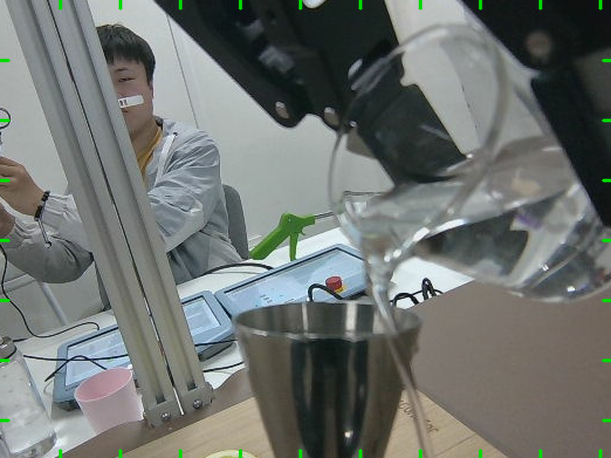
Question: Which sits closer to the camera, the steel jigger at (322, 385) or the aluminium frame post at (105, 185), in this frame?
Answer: the steel jigger

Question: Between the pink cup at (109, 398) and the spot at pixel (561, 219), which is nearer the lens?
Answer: the spot at pixel (561, 219)

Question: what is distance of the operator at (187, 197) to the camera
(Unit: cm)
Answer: 127.2 centimetres

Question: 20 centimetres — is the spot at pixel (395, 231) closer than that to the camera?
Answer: yes

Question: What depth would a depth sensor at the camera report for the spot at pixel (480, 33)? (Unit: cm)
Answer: 11.3 centimetres

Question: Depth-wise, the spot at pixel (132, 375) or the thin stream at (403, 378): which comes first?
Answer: the thin stream at (403, 378)

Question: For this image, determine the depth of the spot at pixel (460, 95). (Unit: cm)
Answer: 12.5 centimetres

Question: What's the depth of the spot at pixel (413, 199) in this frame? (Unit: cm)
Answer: 13.7 centimetres

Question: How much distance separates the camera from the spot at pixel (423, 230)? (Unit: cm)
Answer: 13.3 centimetres

